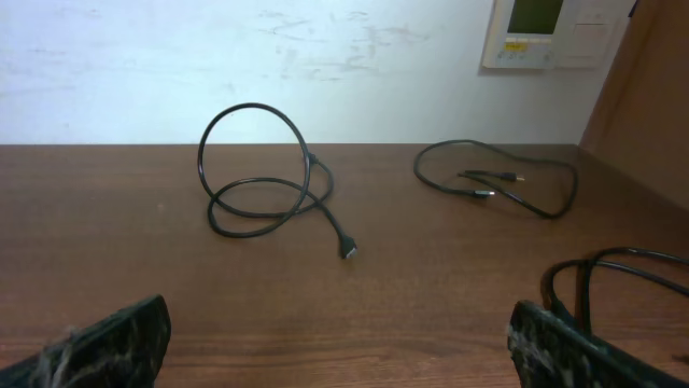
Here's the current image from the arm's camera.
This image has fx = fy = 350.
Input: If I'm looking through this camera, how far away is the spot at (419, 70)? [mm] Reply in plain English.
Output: The distance between the lens and the spot at (419, 70) is 583 millimeters.
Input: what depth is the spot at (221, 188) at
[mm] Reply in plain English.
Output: In camera coordinates, the spot at (221, 188) has a depth of 483 millimeters.
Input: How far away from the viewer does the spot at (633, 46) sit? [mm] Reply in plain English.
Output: From the lens, the spot at (633, 46) is about 581 millimeters away.
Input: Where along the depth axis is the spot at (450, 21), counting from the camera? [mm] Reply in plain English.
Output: Measured from the camera, the spot at (450, 21) is 549 millimeters away.
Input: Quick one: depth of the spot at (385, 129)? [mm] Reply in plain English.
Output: Measured from the camera, the spot at (385, 129) is 629 millimeters away.
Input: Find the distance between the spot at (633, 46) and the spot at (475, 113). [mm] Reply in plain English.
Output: From the spot at (633, 46) to the spot at (475, 113) it is 272 millimeters.
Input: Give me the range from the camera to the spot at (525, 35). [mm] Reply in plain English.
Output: The picture puts the spot at (525, 35) at a depth of 563 millimeters.
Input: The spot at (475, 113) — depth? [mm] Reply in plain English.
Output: The camera sees the spot at (475, 113) at a depth of 633 millimeters.
